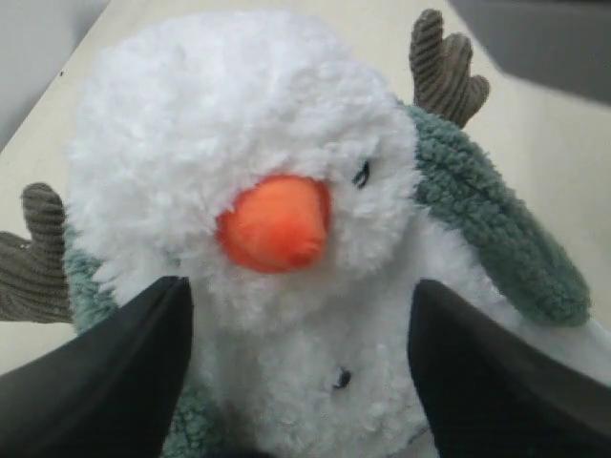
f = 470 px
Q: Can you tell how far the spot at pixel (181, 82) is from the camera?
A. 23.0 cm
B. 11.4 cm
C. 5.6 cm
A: B
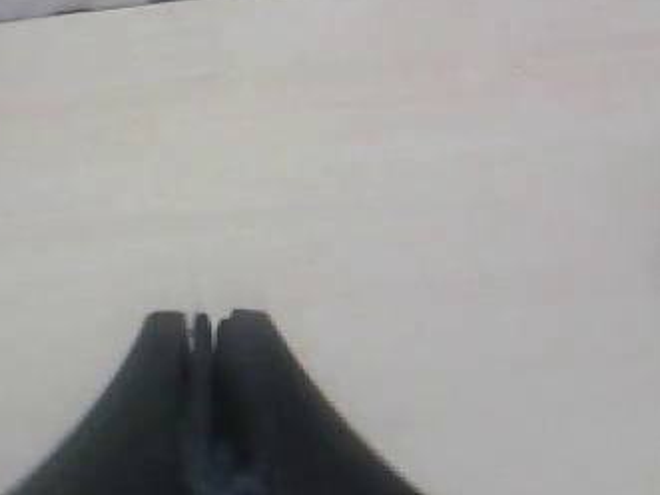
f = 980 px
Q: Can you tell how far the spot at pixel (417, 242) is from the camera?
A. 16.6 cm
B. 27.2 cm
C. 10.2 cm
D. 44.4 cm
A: D
